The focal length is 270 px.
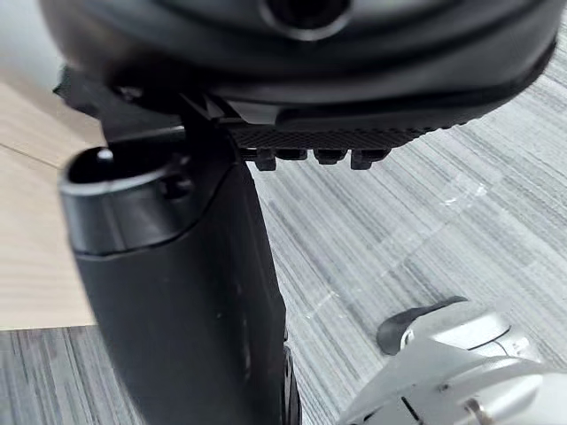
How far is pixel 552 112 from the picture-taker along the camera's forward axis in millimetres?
545

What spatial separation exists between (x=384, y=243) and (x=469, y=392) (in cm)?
47.7

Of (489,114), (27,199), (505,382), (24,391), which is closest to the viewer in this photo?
(505,382)

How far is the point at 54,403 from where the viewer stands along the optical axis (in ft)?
2.373

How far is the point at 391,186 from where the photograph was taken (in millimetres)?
605

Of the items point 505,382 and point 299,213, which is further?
point 299,213

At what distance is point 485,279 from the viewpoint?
502 millimetres

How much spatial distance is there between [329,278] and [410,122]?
0.558 meters

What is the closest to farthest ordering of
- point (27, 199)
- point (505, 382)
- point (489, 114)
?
point (505, 382) → point (27, 199) → point (489, 114)

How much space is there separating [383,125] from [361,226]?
1.836 feet

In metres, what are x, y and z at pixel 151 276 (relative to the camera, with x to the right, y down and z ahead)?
(-0.022, 0.010, 0.043)

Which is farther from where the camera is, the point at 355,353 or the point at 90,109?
the point at 355,353

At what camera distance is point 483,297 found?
19.47 inches

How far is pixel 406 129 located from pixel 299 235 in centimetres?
58.0

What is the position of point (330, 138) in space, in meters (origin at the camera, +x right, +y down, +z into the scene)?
(0.012, -0.022, 0.074)

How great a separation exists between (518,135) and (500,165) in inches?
3.10

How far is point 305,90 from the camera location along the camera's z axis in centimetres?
5.0

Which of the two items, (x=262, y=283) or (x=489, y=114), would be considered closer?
(x=262, y=283)

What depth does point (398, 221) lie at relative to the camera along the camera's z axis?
579 millimetres

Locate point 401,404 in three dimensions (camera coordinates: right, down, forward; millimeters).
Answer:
(49, 82, 116)

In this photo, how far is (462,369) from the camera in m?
0.101

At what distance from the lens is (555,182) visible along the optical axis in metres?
0.509

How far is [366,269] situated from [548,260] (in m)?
0.322
